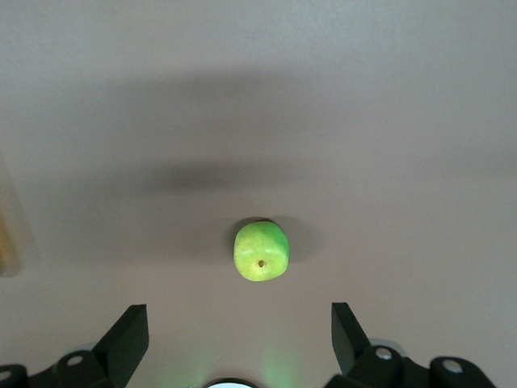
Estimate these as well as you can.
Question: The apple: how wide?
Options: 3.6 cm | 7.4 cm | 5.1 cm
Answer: 7.4 cm

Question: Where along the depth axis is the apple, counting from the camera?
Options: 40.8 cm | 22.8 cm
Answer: 40.8 cm

